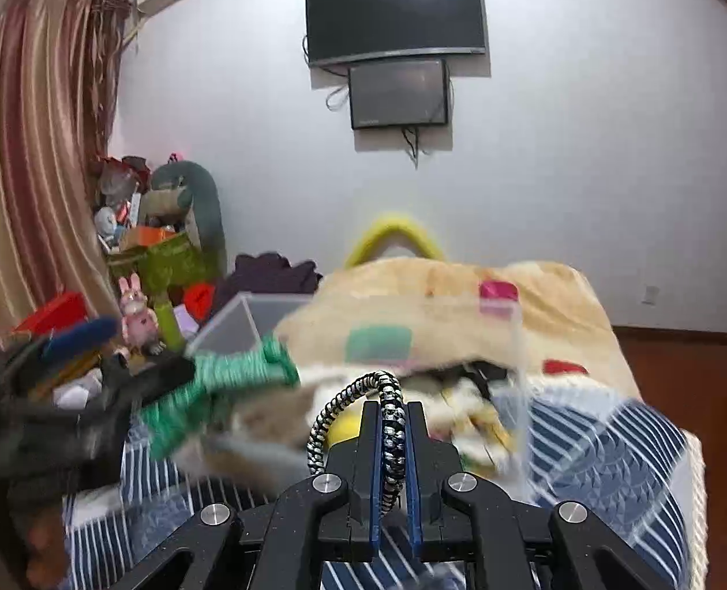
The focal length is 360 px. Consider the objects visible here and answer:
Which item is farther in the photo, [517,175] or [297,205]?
[297,205]

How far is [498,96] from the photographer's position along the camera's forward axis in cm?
121.2

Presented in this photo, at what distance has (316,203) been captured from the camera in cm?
161.4

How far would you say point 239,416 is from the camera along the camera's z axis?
0.189 meters

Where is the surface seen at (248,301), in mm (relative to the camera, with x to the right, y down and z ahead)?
(-111, 5, 334)

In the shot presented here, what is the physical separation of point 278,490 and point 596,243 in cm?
161.6

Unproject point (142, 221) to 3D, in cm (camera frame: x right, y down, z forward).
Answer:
(-116.2, -40.7, 159.0)

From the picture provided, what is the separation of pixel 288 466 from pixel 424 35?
4.918 ft

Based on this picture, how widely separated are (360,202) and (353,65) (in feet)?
2.036

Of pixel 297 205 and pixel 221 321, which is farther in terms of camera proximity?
pixel 297 205

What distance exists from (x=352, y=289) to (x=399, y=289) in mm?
103

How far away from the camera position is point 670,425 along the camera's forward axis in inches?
7.66

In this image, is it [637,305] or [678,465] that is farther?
[637,305]

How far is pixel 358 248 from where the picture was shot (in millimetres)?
1638

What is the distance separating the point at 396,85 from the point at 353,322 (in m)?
1.276

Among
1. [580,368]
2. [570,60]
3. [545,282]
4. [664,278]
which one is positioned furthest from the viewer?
[664,278]

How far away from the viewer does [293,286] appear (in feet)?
2.914

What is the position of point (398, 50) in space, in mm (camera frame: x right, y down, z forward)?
(118, -982, 1177)

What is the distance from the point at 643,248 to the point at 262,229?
1.846 metres

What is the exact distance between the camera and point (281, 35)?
1.296m

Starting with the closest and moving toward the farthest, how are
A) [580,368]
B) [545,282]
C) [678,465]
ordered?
[678,465] < [580,368] < [545,282]

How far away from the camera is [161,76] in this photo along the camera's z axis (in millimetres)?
1484

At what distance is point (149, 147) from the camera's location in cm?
167.8
